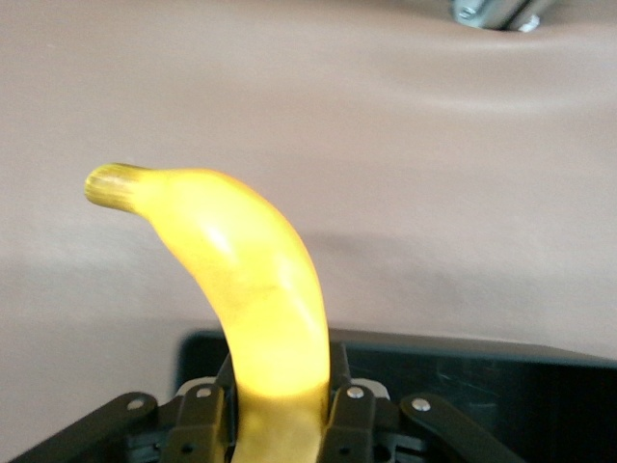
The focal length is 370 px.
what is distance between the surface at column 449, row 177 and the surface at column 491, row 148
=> 0.050 meters.
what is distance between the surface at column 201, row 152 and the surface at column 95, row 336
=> 0.182 meters.
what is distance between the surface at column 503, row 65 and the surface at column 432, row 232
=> 0.179 meters.
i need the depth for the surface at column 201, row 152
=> 0.334 meters.
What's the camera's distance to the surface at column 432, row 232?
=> 0.339 meters.
